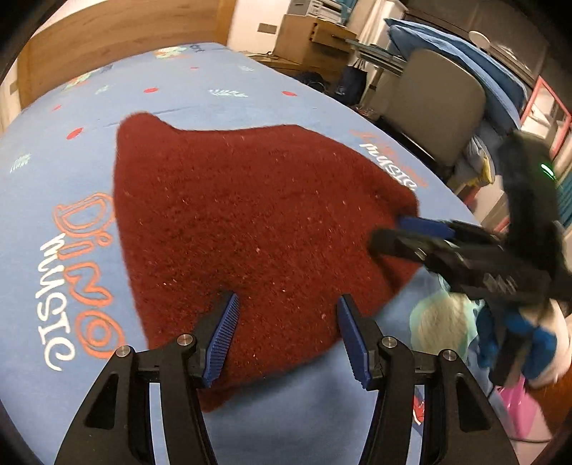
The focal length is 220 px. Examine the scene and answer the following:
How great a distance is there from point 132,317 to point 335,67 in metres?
2.016

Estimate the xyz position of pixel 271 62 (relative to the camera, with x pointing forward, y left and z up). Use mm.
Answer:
(1171, 103, 1246)

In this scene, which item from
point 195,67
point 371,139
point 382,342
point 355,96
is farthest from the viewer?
point 355,96

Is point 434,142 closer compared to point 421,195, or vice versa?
point 421,195

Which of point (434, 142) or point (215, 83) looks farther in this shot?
point (434, 142)

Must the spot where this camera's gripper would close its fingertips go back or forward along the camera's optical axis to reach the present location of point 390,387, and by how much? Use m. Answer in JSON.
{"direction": "back", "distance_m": 0.077}

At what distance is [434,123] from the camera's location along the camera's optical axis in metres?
0.668

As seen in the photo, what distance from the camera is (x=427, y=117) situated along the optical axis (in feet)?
2.233

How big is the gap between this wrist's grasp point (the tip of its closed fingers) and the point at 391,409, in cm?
9.1

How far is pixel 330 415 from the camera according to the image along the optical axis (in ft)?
0.501

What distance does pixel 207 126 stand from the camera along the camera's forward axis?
0.361 metres

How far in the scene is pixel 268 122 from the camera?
41.2 cm

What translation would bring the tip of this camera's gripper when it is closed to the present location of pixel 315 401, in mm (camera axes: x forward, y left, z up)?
(28, -27, -108)

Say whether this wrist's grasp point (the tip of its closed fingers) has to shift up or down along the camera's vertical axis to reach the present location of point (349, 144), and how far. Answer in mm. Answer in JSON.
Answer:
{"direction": "up", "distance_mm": 245}

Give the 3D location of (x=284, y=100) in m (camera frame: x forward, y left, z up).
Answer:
(0.519, 0.006, 0.383)

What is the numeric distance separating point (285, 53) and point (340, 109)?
1.367 m

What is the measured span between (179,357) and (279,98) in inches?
24.95

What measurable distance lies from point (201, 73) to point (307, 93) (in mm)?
387

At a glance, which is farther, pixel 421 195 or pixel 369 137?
pixel 369 137

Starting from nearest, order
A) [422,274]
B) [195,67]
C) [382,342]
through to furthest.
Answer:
1. [382,342]
2. [422,274]
3. [195,67]

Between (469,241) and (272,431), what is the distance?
0.254 meters

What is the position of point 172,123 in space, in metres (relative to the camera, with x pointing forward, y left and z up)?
(0.348, 0.223, 0.230)

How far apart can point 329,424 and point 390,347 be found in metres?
0.144

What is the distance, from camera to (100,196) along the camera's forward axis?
20.7cm

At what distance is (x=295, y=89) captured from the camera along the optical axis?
608 millimetres

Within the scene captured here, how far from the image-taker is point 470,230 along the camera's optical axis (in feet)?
0.542

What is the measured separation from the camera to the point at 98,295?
0.149 meters
